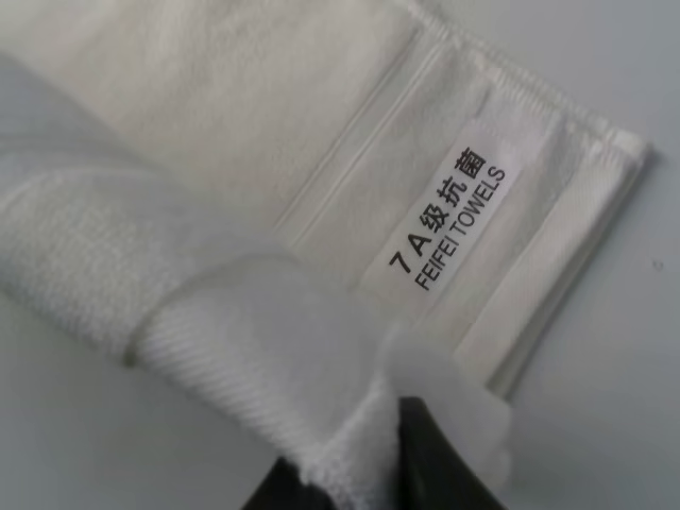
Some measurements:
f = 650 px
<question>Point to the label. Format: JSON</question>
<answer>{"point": [451, 218]}</answer>
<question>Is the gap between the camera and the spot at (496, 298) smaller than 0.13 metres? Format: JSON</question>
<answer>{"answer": false}</answer>
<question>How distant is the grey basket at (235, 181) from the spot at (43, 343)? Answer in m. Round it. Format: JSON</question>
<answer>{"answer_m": null}</answer>
